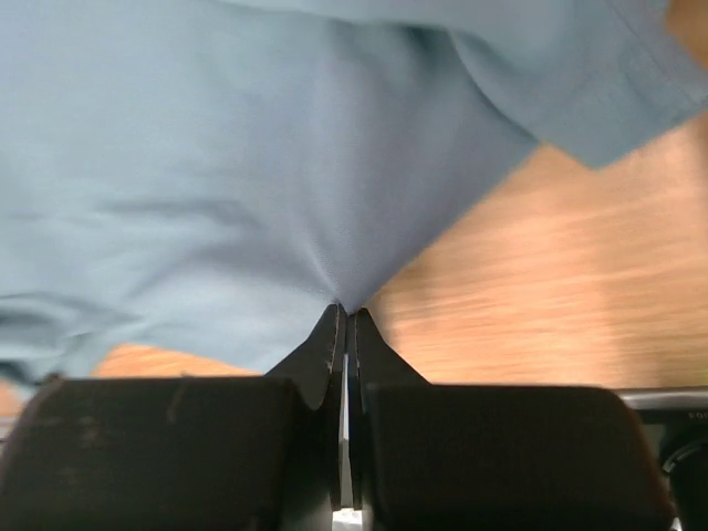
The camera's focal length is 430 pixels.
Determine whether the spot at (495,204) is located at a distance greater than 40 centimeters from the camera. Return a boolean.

false

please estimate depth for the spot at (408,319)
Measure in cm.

26.5 centimeters

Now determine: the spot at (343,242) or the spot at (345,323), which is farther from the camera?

the spot at (343,242)

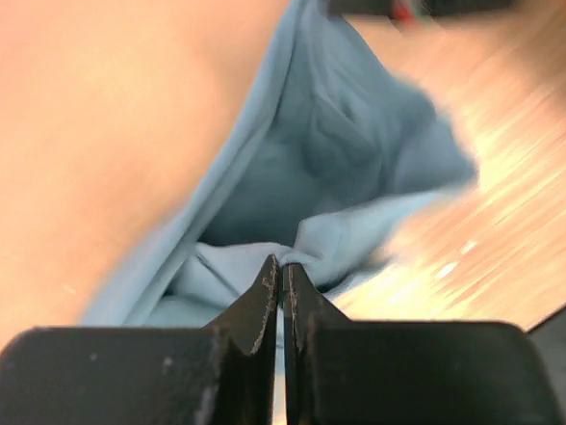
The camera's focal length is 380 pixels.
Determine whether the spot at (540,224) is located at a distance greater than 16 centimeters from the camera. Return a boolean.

true

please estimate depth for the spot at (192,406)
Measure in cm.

3.0 centimeters

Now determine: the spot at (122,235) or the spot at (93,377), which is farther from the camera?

the spot at (122,235)

